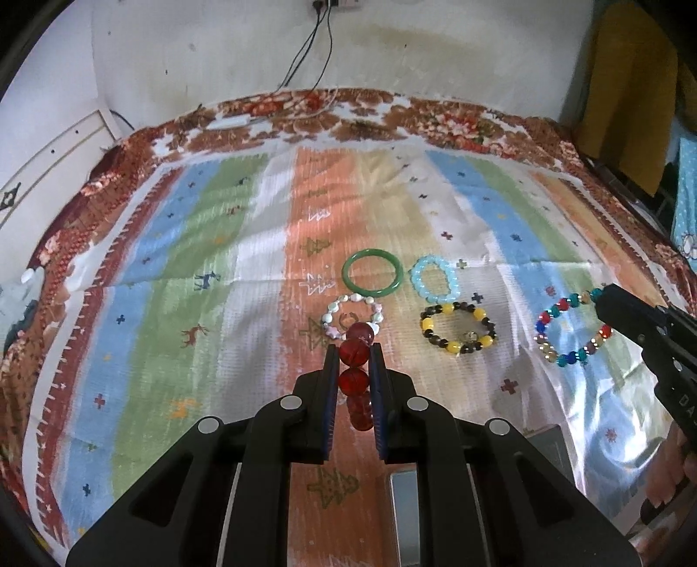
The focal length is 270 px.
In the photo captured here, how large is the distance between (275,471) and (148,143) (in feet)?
3.328

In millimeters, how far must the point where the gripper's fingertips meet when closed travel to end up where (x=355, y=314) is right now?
160

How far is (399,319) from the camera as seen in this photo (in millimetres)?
288

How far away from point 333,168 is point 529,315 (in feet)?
1.432

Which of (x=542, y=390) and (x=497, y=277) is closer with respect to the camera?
(x=542, y=390)

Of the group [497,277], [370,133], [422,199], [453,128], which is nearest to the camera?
[497,277]

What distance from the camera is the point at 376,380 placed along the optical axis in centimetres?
9.3

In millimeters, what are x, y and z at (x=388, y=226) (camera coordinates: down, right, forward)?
(-91, 53, 387)

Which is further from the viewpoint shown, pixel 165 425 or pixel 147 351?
pixel 147 351

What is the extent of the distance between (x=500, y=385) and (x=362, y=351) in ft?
0.670

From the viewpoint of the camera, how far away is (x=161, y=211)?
0.408 m

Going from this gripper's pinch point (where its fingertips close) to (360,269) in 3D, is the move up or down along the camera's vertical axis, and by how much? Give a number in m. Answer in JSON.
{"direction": "up", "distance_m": 0.057}

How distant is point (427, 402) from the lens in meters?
0.078

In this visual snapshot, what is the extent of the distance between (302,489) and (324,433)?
0.157 meters

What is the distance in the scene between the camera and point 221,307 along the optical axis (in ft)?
0.922

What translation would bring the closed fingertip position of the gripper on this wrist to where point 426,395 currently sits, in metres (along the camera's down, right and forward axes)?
(0.067, 0.069, 0.101)

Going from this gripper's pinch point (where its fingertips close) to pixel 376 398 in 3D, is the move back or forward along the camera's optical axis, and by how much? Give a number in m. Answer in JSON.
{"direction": "back", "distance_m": 0.044}

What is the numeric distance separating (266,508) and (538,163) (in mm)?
1045

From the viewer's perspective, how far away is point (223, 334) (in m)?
0.258

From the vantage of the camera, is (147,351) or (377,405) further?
(147,351)

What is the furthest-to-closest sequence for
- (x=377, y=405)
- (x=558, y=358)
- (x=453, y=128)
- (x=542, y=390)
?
1. (x=453, y=128)
2. (x=558, y=358)
3. (x=542, y=390)
4. (x=377, y=405)

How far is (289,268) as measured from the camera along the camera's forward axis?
329 mm

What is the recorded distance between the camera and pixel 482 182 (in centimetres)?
52.5

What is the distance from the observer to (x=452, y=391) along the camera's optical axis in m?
0.234

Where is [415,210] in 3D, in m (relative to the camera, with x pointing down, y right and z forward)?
(-0.128, 0.103, 0.420)

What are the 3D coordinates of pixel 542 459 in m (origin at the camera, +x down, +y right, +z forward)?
(0.046, 0.051, 0.047)

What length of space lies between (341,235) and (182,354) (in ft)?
0.845
